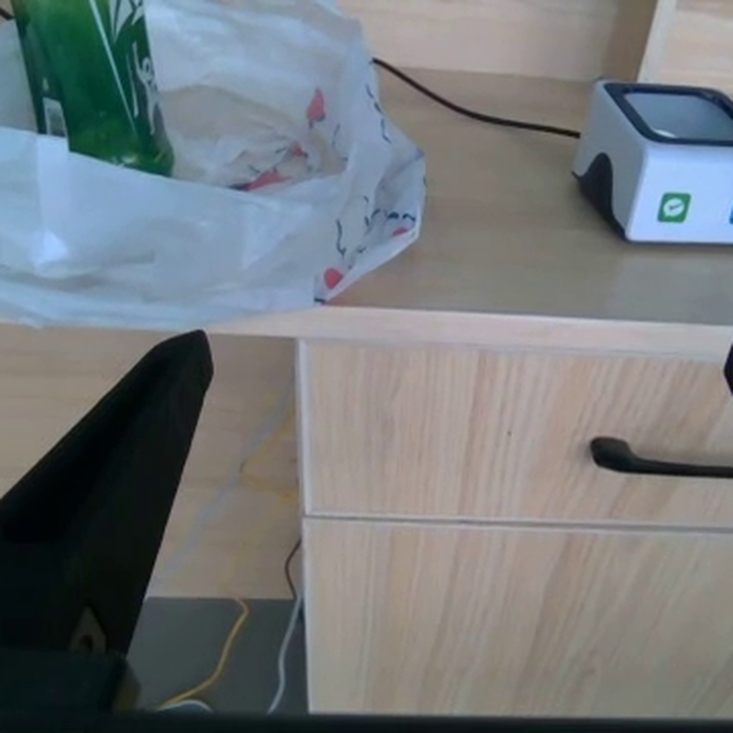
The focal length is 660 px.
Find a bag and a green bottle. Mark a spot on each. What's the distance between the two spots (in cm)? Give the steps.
Bag: pixel (51, 237), depth ~ 20.4 cm
Green bottle: pixel (84, 37), depth ~ 30.7 cm
Gap in the image plane ~ 12.3 cm
Depth gap = 30.7 - 20.4 = 10.3 cm
Distance = sqrt(gap in the image plane**2 + depth gap**2) = sqrt(12.3**2 + 10.3**2) = 16.0 cm
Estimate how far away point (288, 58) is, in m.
0.46
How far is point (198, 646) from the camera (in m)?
1.10
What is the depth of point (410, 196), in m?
0.33
